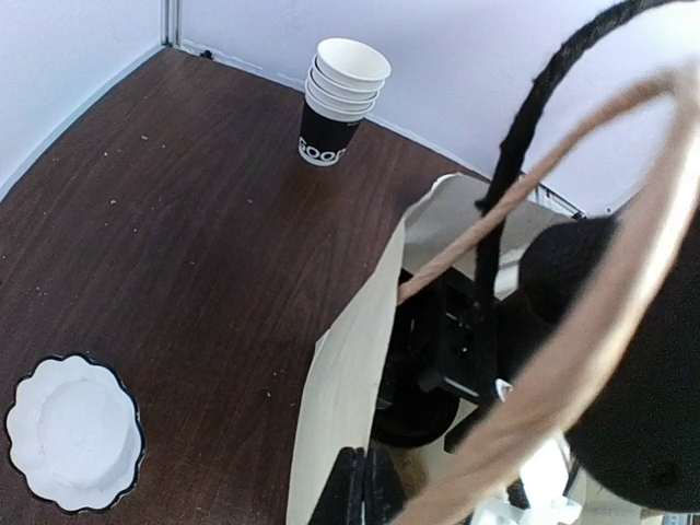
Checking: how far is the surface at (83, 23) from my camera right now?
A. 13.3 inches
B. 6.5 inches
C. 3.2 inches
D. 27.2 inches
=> A
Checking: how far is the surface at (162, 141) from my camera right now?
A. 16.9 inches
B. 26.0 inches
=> A
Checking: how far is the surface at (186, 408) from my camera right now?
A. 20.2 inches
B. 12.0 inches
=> B
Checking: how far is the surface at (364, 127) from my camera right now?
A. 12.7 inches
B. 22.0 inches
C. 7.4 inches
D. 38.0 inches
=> B
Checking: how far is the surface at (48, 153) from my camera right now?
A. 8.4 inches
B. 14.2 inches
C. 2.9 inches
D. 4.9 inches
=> B
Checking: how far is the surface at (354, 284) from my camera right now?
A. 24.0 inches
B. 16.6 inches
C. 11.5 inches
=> B
